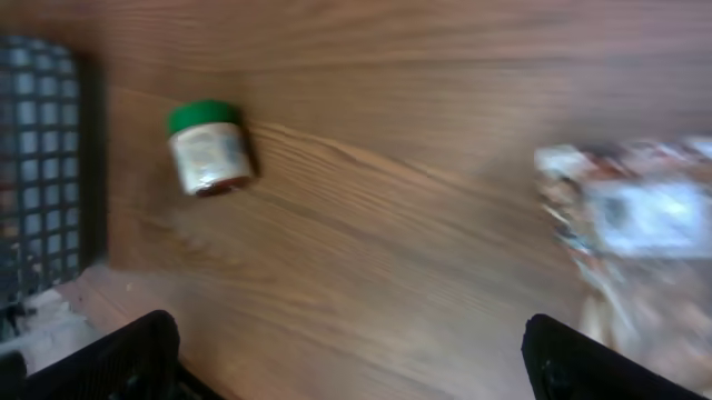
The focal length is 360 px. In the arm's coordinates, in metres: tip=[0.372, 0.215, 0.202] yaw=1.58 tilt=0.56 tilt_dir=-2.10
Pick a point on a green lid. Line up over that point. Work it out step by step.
Green lid: at (206, 111)
Where the gripper would land: (484, 207)
Gap right in the image ≈ -0.255 m
Gap up in the image ≈ 0.078 m
Image right, in the arm's axes = (cos(yaw), sin(yaw)) = (cos(1.58), sin(1.58)) = (-0.009, 1.000)
Image up, in the arm's axes = (-sin(yaw), cos(yaw)) = (-1.000, -0.009)
Move = gap right × image right + gap up × image up = -0.255 × (-0.009, 1.000) + 0.078 × (-1.000, -0.009) = (-0.076, -0.256) m
Target = tip + move = (0.372, 0.215) + (-0.076, -0.256) = (0.296, -0.041) m
Distance to move = √((-0.076)² + (-0.256)²) = 0.267 m
Lined up to begin with (within 0.02 m)? 0.267 ≥ 0.02, so no
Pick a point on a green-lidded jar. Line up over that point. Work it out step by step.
Green-lidded jar: at (206, 139)
Where the gripper would land: (484, 207)
Gap right in the image ≈ -0.246 m
Gap up in the image ≈ 0.052 m
Image right, in the arm's axes = (cos(yaw), sin(yaw)) = (cos(1.58), sin(1.58)) = (-0.009, 1.000)
Image up, in the arm's axes = (-sin(yaw), cos(yaw)) = (-1.000, -0.009)
Move = gap right × image right + gap up × image up = -0.246 × (-0.009, 1.000) + 0.052 × (-1.000, -0.009) = (-0.050, -0.246) m
Target = tip + move = (0.372, 0.215) + (-0.050, -0.246) = (0.322, -0.031) m
Distance to move = √((-0.050)² + (-0.246)²) = 0.251 m
Lined up to begin with (within 0.02 m)? 0.251 ≥ 0.02, so no
